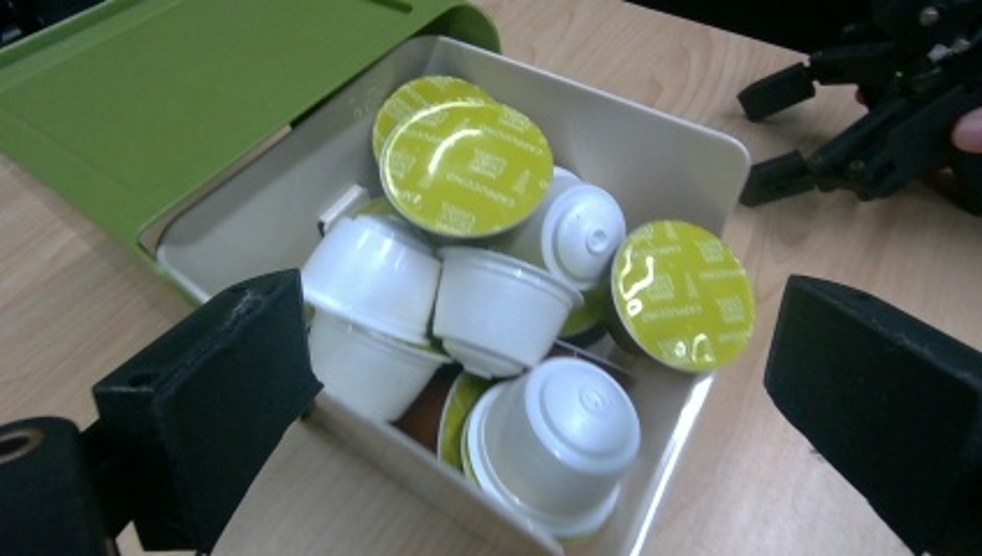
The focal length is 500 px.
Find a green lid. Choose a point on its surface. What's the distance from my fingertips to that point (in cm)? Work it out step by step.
Where the fingertips would meet: pixel (534, 311), depth: about 11.4 cm
Green lid: pixel (679, 283), depth: about 16.9 cm
Ahead = object depth - fingertip depth = 16.9 - 11.4 = 5.5 cm
Right of the fingertips: about 5.4 cm
Down from the fingertips: about -0.6 cm
Distance = sqrt(ahead^2 + right^2 + down^2) = sqrt(5.5^2 + 5.4^2 + (-0.6)^2) = 7.7 cm
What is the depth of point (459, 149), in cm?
15.7
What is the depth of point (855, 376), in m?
0.070
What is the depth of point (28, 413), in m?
0.233
